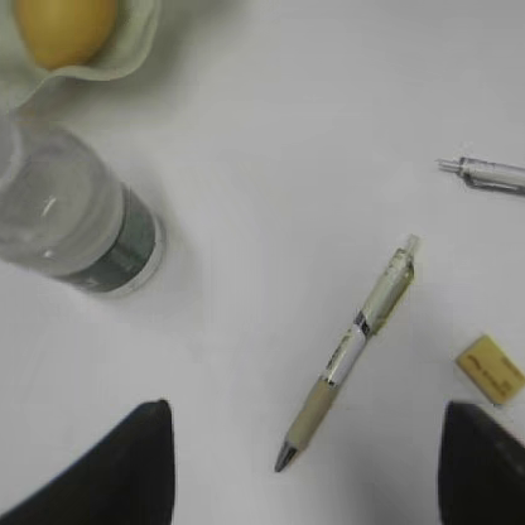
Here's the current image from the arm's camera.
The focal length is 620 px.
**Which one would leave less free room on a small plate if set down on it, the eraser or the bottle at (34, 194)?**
the bottle

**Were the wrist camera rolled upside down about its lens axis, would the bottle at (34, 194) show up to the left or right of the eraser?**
right

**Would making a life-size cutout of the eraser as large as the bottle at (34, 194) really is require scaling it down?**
no

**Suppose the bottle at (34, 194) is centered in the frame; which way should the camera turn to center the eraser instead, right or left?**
right

